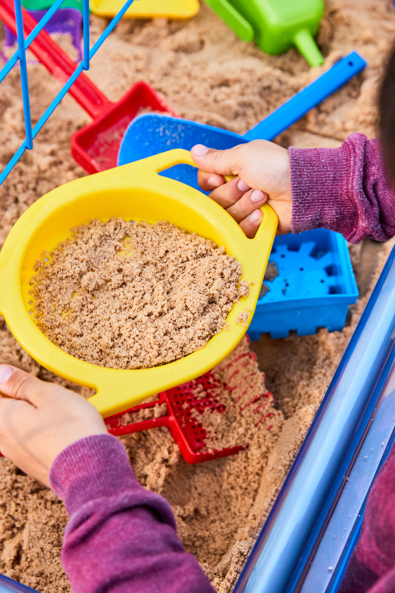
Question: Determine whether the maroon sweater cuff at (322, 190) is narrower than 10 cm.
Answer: yes

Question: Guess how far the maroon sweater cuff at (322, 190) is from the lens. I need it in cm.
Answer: 49.6 cm

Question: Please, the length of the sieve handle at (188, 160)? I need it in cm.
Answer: 9.4 cm

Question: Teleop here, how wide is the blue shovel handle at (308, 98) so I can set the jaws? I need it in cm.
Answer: 1.7 cm

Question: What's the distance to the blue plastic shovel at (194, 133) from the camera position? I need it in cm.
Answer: 56.9 cm

